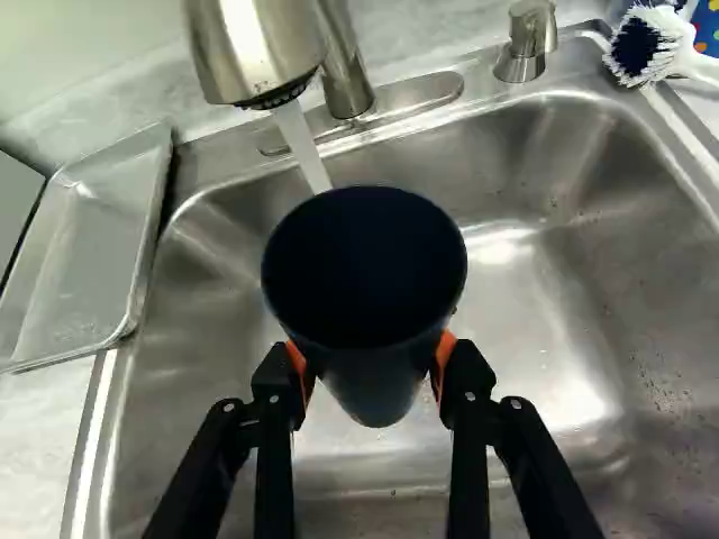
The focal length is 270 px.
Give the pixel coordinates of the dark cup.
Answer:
(375, 376)

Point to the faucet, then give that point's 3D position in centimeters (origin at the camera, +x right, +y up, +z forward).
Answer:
(253, 52), at (-3.6, 7.1, 8.2)

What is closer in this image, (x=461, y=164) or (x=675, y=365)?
(x=675, y=365)

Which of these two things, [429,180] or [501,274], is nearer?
[429,180]

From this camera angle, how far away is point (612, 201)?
284 mm

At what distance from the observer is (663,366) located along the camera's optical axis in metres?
0.257

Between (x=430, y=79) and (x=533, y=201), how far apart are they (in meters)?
0.213

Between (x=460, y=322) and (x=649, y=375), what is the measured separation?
210mm

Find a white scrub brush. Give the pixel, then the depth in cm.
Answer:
(657,44), 21.1 cm

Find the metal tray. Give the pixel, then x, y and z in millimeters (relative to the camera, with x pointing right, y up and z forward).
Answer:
(84,246), at (-354, 43, 323)

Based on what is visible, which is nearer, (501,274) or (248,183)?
(248,183)

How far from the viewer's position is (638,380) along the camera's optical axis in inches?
11.35

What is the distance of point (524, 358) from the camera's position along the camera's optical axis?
368 mm

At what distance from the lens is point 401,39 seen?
32.4 cm

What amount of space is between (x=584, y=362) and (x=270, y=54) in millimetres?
436

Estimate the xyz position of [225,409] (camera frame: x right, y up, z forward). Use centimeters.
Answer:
(-6.4, -5.7, 11.7)

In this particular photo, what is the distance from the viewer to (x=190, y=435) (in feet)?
0.916

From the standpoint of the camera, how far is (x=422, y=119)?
300 mm

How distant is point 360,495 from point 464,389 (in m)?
0.309

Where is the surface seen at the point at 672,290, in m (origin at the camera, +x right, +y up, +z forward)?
(0.276, -0.008, 0.236)

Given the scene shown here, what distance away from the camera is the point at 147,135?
37.6cm
